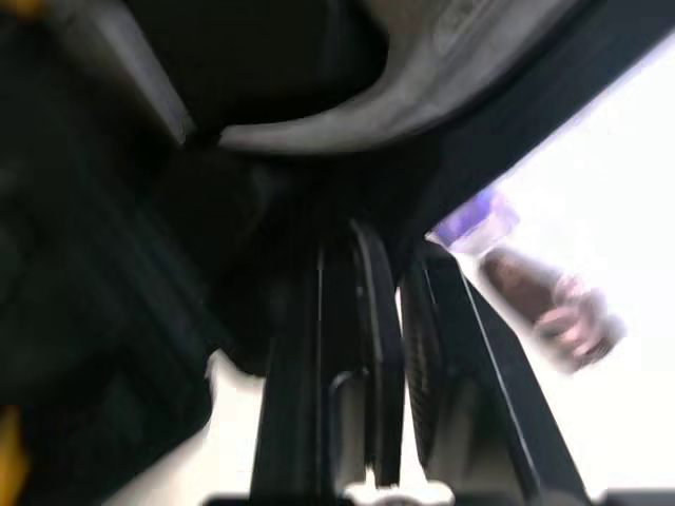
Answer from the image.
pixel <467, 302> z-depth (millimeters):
68
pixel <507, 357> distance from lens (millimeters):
61
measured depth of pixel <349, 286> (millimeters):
68
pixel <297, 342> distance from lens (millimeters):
62
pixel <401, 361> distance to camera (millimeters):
60
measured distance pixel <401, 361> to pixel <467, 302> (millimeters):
16
